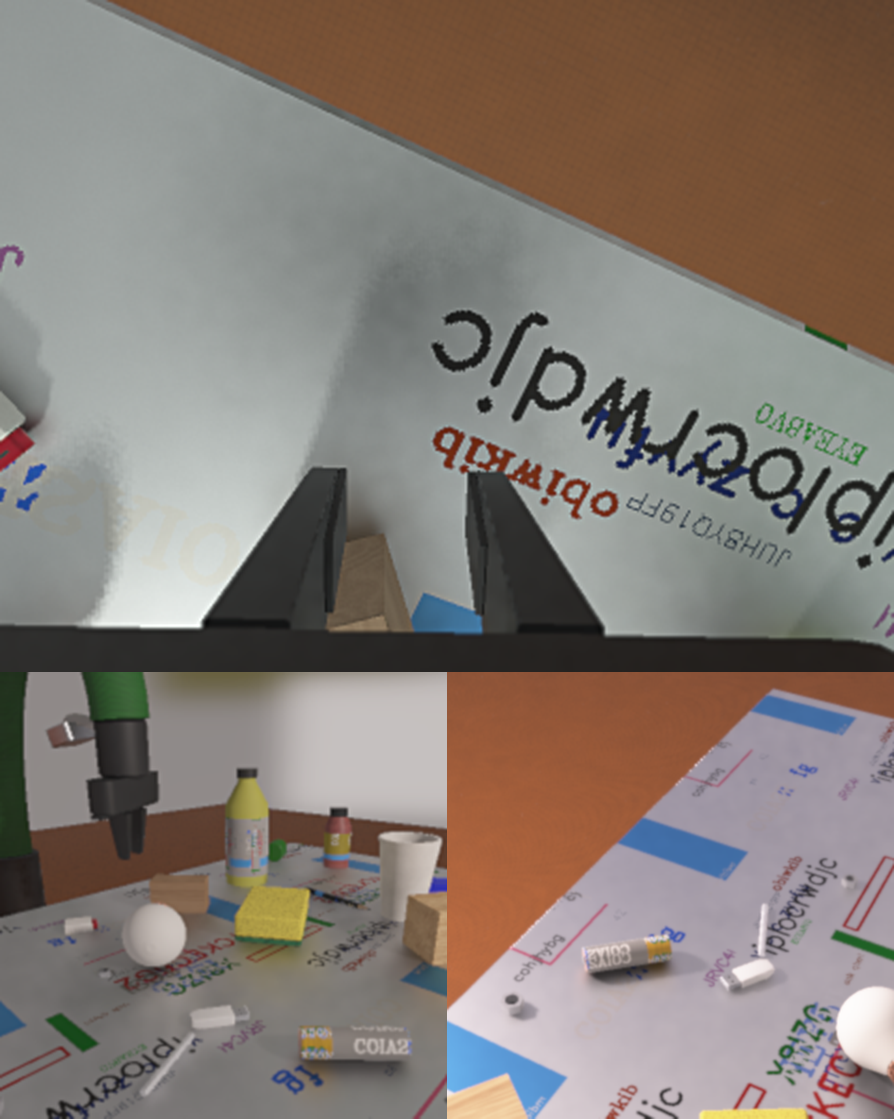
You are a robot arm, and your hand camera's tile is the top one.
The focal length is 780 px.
(1) Give me the depth of pixel [101, 107]. (in inches)
Solution: 7.3
(2) Is it pixel [735, 177] or pixel [392, 218] that's closer to the camera?
Solution: pixel [392, 218]
(3) depth check: pixel [557, 315] vs pixel [893, 326], which is farther
Solution: pixel [893, 326]
(4) Of the two, pixel [800, 135] and pixel [627, 303], which one is farther back?
Solution: pixel [800, 135]
